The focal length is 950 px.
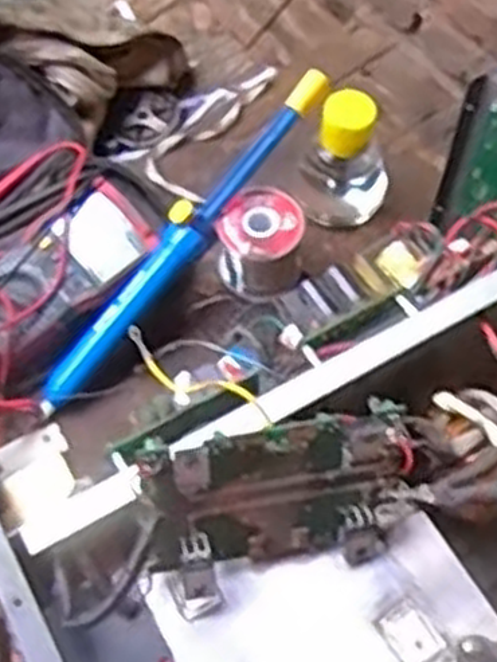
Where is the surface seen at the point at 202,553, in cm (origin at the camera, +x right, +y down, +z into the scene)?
(-2.3, 10.9, 48.0)

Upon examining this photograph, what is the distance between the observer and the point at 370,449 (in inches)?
17.75

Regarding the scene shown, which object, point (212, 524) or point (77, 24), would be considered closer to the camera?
point (212, 524)

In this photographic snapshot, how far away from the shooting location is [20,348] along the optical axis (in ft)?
2.256

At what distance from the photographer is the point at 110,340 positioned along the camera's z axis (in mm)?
700

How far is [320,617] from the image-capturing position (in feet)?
1.622

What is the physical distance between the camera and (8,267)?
0.702 meters

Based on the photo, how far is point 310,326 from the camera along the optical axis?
0.540 meters

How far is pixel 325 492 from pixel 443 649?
0.095 metres

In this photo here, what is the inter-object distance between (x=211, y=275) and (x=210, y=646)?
13.54 inches

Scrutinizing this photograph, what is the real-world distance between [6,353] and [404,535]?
0.319m

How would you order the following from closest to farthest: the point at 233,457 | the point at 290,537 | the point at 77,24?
the point at 233,457 → the point at 290,537 → the point at 77,24

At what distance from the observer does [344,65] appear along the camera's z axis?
2.843 ft

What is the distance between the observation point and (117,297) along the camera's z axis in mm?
696

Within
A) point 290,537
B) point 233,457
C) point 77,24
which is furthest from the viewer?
point 77,24

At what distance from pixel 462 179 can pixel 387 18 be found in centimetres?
47.4

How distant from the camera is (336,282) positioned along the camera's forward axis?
21.44 inches

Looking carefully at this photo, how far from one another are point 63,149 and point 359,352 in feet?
1.197

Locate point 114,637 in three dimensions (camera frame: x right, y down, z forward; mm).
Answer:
(-66, 148, 474)

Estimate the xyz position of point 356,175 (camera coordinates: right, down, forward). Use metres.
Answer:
(0.087, -0.126, 0.767)

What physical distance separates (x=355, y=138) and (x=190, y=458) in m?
0.371

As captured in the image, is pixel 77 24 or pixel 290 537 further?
pixel 77 24
